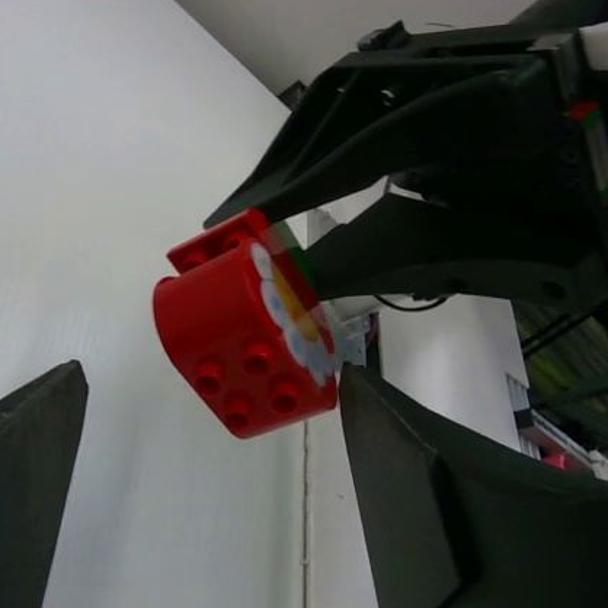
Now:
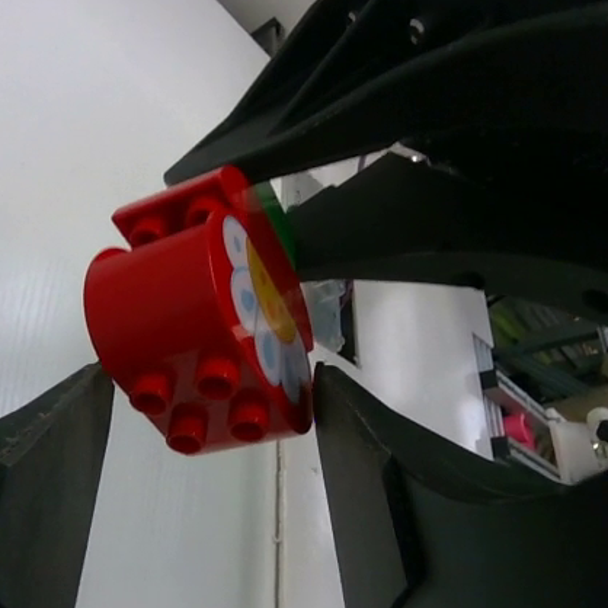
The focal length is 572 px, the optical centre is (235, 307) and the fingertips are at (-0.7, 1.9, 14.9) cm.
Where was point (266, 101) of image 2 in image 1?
[280, 159]
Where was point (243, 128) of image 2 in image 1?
[264, 182]
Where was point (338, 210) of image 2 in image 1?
[345, 240]
